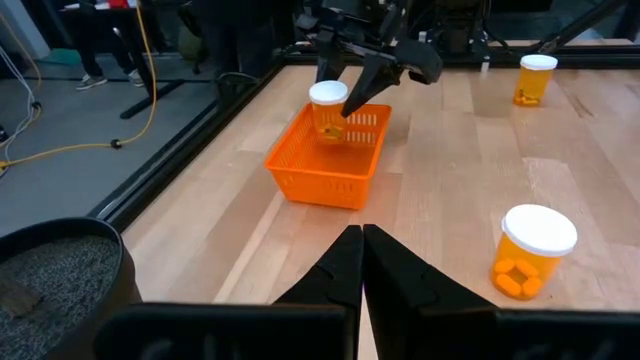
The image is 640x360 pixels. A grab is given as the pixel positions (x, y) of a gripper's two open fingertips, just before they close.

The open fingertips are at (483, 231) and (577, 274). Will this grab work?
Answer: Yes

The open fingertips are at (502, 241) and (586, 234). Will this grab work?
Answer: No

